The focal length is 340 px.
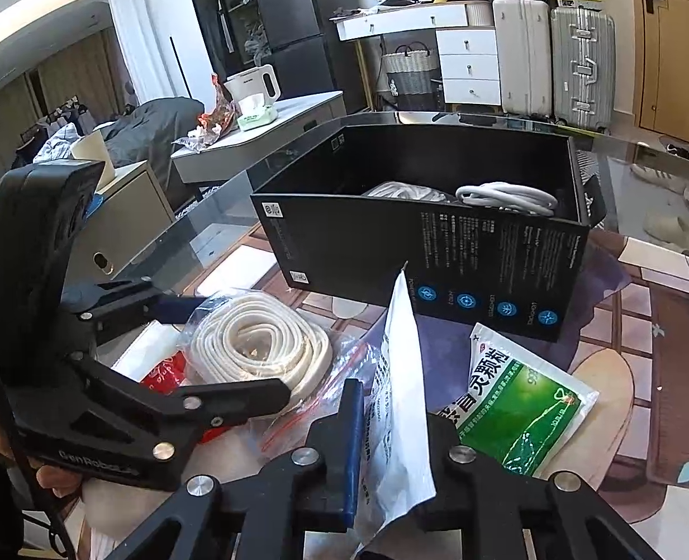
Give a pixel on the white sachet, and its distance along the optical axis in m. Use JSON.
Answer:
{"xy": [402, 394], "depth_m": 0.084}

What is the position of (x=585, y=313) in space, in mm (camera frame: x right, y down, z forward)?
(137, 17, 160)

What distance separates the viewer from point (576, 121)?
4.549 ft

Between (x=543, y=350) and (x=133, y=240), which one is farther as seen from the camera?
(x=133, y=240)

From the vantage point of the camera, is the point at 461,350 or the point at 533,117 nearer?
the point at 461,350

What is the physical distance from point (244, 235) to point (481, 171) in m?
0.215

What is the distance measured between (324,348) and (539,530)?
134 millimetres

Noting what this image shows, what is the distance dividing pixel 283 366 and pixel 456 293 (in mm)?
94

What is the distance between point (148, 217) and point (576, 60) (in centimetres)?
192.0

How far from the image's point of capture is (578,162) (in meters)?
0.150

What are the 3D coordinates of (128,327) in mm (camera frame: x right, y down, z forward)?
(-126, 24, 169)

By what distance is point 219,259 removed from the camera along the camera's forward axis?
29.4cm

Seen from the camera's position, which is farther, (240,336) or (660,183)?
(660,183)

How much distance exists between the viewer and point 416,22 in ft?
5.019

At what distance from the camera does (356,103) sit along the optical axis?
2252mm

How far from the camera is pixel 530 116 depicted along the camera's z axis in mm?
1564

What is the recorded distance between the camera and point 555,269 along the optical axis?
0.417 feet

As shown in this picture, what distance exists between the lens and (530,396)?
0.413ft
